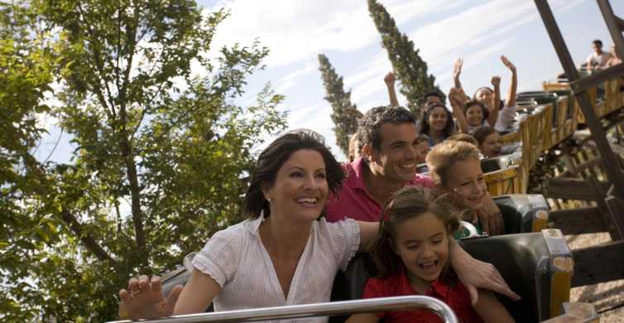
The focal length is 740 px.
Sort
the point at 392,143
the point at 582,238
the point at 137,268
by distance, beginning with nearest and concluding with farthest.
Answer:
the point at 392,143 → the point at 137,268 → the point at 582,238

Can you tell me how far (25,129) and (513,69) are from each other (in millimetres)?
4939

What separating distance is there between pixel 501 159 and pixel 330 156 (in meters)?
2.19

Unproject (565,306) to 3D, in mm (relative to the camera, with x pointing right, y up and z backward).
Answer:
(757, -431, -2213)

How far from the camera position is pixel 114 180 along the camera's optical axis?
19.3ft

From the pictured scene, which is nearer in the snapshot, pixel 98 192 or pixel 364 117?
pixel 364 117

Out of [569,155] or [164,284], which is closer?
[164,284]

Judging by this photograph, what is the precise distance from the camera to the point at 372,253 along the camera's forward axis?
2732mm

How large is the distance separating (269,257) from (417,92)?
2824cm

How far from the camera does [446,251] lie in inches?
102

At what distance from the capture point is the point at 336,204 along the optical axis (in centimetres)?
343

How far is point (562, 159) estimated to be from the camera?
11.3m

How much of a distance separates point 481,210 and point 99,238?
383cm

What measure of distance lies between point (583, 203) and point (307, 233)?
12.3m

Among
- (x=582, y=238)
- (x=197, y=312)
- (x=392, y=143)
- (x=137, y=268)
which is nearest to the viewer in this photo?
(x=197, y=312)

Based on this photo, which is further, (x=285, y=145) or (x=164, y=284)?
(x=164, y=284)

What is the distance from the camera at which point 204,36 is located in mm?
6328

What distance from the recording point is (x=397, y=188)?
3504 millimetres

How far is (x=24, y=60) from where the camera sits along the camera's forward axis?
15.3ft

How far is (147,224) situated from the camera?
6.11 m

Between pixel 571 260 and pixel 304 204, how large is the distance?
2.96 feet

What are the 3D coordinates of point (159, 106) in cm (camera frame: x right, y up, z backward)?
(-129, 47, -627)

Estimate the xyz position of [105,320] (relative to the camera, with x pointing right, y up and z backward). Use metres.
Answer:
(-1.50, -1.15, -5.38)
